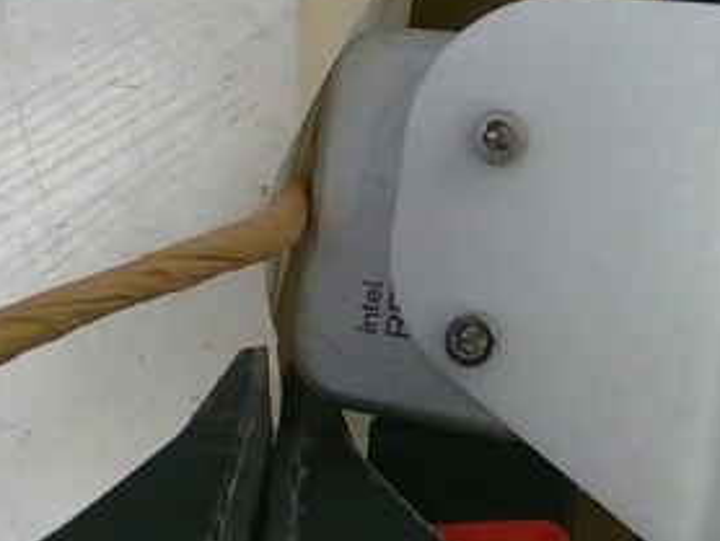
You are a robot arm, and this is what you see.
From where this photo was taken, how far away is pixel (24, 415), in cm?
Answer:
around 35.5 centimetres
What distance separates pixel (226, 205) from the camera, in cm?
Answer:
around 36.4 centimetres
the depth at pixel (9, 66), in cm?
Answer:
around 34.5 centimetres
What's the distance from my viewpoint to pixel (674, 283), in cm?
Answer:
around 9.9 centimetres
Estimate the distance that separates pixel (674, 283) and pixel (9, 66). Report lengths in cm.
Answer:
around 29.8 centimetres
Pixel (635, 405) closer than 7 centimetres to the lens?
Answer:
nope
